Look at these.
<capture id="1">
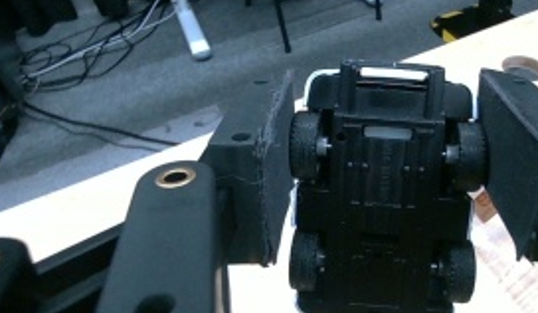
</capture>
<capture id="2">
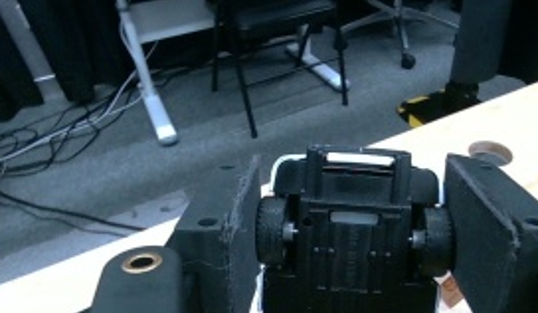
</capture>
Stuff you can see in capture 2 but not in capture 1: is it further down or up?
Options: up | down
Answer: up
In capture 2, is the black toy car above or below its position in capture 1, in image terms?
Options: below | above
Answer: below
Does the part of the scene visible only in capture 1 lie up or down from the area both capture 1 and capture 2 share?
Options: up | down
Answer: down
